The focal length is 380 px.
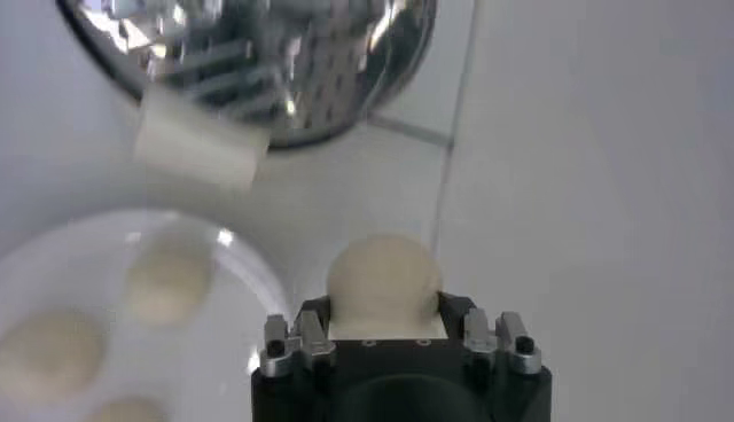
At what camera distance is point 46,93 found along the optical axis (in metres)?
0.378

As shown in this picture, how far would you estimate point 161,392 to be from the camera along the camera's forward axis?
40.3 centimetres

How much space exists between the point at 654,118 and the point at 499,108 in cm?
50.0

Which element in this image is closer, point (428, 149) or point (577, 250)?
point (428, 149)

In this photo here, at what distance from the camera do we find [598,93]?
2.586 ft

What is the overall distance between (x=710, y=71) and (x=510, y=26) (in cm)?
75.8

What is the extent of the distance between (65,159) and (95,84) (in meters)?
0.086

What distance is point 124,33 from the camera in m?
0.282

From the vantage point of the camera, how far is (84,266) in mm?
372

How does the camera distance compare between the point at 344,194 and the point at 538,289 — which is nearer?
the point at 344,194

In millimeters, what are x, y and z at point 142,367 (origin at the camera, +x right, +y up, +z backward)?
(-241, -159, -397)

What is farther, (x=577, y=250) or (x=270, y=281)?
(x=577, y=250)

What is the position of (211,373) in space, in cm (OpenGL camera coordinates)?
(-18.0, -17.6, -42.6)

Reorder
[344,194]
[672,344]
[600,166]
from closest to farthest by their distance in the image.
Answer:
[344,194], [600,166], [672,344]

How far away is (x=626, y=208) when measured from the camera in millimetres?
806

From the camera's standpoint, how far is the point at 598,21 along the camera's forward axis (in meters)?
0.805

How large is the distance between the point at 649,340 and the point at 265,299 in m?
0.842

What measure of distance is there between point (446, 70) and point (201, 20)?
0.414 metres

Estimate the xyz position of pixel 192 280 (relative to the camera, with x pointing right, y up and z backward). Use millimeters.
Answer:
(-198, -69, -419)

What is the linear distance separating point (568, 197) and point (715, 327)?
62.6 centimetres

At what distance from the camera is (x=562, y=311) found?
27.38 inches

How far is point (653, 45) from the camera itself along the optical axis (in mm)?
900

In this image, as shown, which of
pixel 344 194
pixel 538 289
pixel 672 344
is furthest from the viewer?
pixel 672 344
